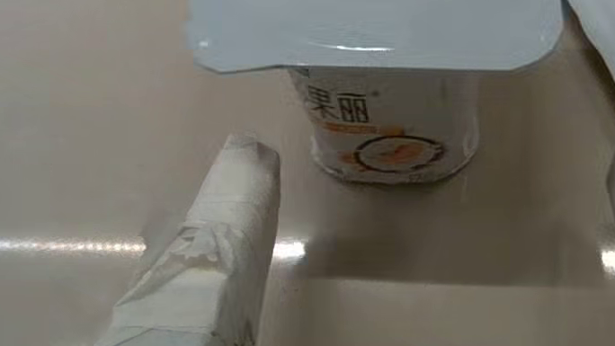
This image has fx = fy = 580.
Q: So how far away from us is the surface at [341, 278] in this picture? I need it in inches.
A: The camera is 5.9 inches from the surface at [341, 278].
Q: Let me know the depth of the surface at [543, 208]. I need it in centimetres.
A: It's roughly 14.6 centimetres from the lens.
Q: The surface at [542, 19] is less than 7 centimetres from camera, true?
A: No.
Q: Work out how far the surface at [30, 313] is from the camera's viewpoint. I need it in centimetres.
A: It's about 16.4 centimetres away.
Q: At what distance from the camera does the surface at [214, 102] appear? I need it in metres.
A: I'd say 0.181 metres.
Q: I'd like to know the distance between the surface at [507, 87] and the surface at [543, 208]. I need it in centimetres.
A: Estimated: 3.8 centimetres.
